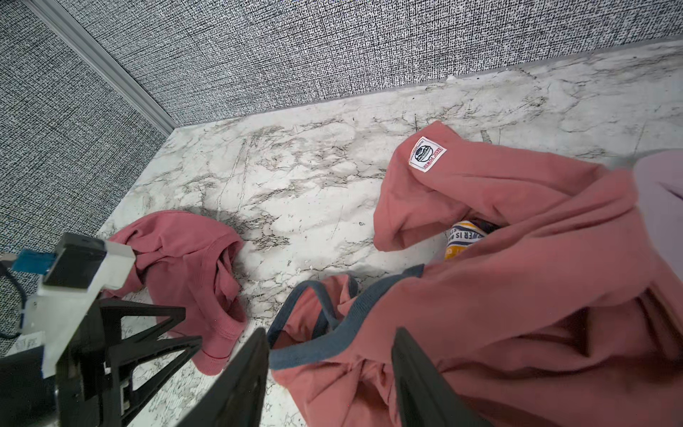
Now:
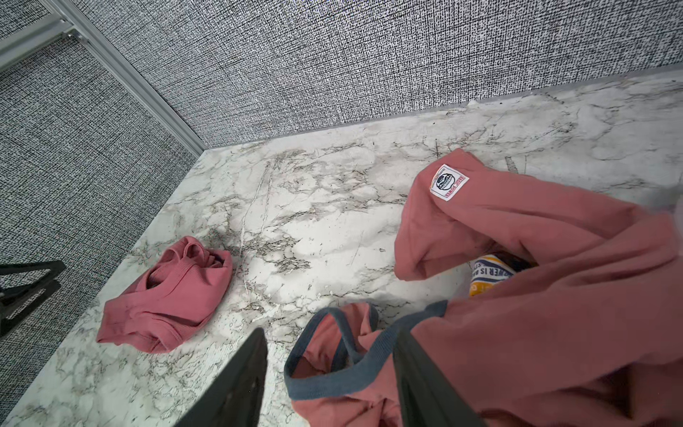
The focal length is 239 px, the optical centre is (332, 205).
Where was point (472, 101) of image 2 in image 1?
[450, 77]
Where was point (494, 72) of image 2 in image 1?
[472, 47]
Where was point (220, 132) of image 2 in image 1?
[191, 109]
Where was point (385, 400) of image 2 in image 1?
[364, 361]
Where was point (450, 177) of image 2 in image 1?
[429, 149]
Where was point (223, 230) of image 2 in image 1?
[197, 210]
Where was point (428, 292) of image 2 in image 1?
[406, 262]
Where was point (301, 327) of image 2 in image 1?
[281, 302]
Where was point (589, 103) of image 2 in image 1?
[559, 78]
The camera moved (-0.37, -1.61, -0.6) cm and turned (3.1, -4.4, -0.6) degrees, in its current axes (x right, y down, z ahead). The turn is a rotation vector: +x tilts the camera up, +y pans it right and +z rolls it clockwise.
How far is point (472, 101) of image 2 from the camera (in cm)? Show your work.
In image 1: (450, 77)
Lens distortion: small, but non-square pixels can throw off triangulation
Depth: about 42.8 cm
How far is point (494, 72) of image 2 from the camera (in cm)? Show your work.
In image 1: (472, 47)
Lens distortion: small, but non-square pixels can throw off triangulation
Depth: about 40.7 cm
